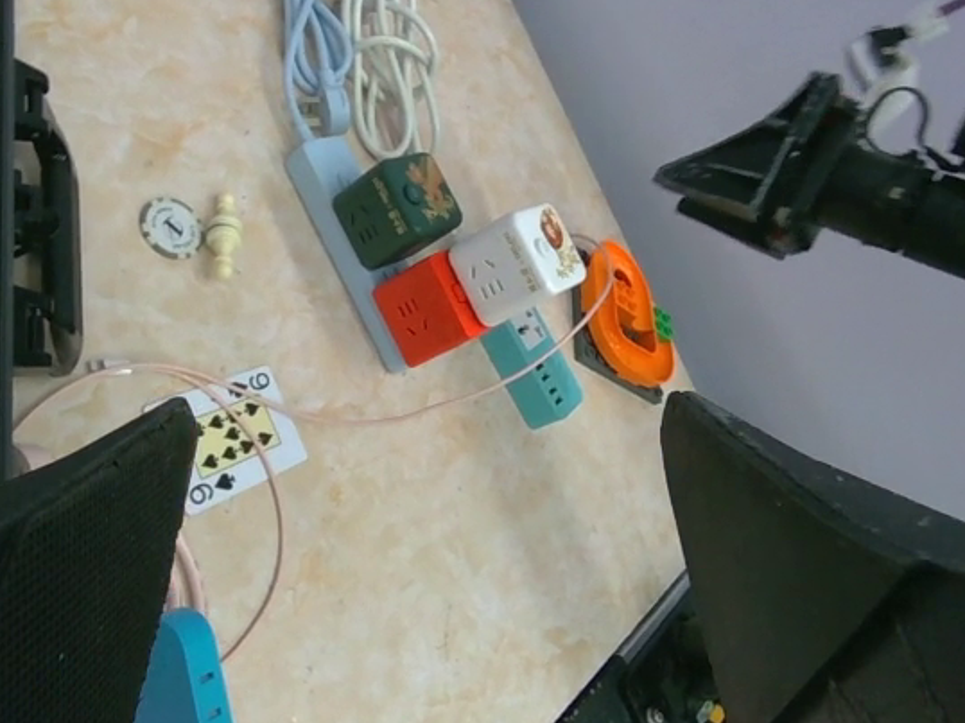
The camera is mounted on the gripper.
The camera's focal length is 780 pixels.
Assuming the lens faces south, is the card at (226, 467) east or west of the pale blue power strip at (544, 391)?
east

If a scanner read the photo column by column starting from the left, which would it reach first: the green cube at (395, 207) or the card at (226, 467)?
the card

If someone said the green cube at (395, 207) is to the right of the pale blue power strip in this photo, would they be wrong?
yes

